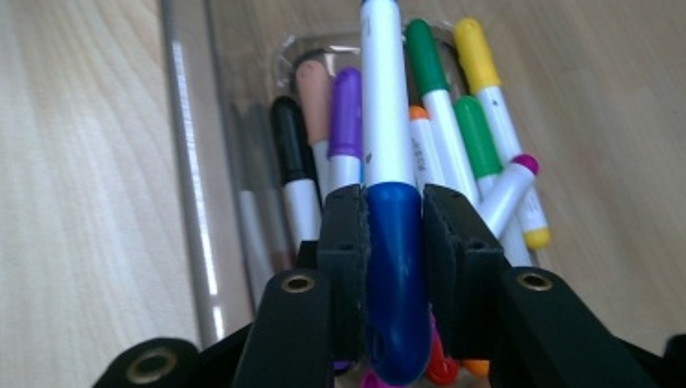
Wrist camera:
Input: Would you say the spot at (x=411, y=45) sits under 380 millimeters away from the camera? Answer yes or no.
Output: yes
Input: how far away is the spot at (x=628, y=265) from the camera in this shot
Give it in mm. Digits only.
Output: 217
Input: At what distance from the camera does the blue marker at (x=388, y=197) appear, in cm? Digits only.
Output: 9.9
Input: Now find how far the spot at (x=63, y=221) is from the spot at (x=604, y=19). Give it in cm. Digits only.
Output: 34.3
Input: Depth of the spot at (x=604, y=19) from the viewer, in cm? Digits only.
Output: 25.9
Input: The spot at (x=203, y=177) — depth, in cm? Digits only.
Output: 20.8
